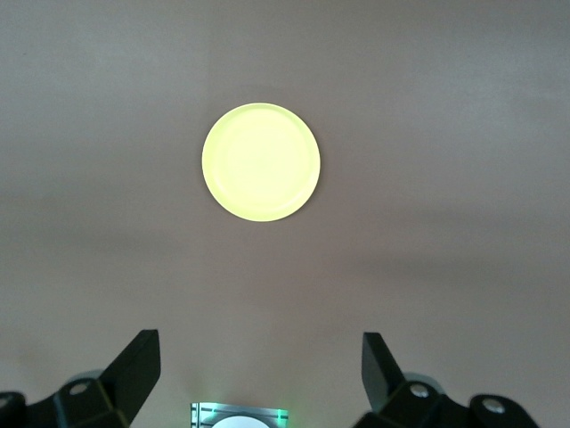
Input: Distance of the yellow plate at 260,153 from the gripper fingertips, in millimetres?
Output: about 419 mm
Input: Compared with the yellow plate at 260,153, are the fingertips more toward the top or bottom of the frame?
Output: bottom
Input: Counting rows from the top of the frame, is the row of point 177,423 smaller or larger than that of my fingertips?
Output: larger
